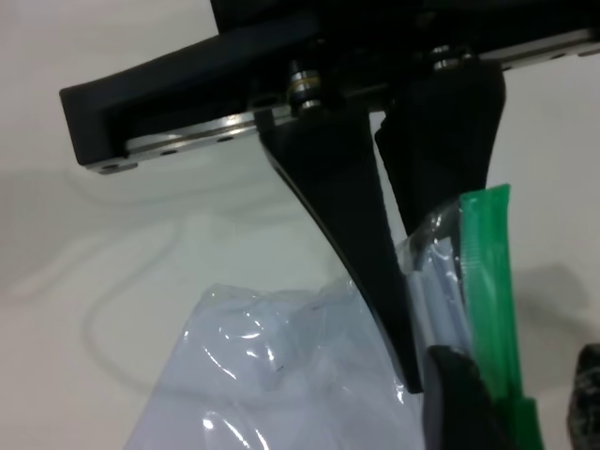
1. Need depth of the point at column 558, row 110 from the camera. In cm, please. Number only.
32.7
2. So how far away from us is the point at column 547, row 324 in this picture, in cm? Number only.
24.8
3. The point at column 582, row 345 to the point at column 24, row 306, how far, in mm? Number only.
283
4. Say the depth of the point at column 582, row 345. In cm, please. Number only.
23.9
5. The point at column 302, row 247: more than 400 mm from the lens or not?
No.
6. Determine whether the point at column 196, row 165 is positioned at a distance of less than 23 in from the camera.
Yes.
